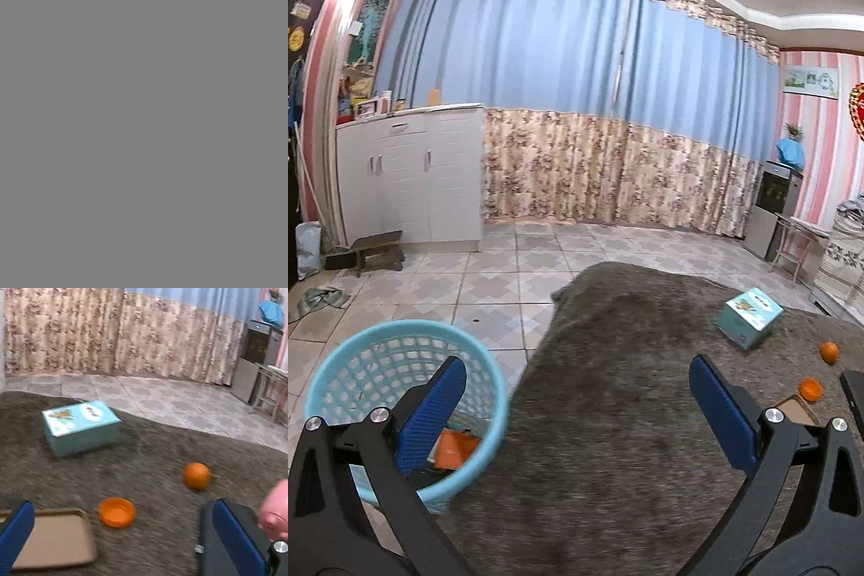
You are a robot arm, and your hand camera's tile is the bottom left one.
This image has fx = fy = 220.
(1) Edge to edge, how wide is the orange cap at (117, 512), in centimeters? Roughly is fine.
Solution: Approximately 5 centimeters.
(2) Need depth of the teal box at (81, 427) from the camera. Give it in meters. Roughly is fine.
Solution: 0.33 meters or so.
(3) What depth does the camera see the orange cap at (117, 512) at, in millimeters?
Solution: The depth is 260 millimeters.
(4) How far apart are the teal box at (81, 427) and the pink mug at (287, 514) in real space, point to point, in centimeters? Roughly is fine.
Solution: My estimate is 31 centimeters.
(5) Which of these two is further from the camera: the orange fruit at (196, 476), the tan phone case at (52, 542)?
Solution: The orange fruit, it's more distant.
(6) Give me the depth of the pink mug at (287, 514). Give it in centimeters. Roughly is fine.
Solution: Close to 21 centimeters.
